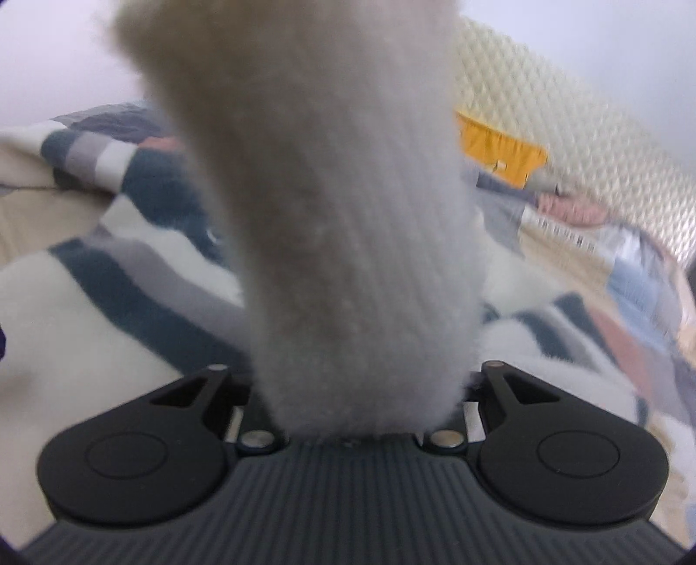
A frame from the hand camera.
- Which one is deeper in the image, the surface at [107, 386] or the surface at [525, 114]?
- the surface at [525, 114]
- Could you estimate how far the surface at [156, 184] is from the camera?
- 24cm
- Estimate how far from the lens the surface at [496, 380] is.
- 8cm
- camera to the surface at [445, 430] distance pls
- 6cm
- Distance between the surface at [525, 114] and the surface at [107, 386] please
- 116cm
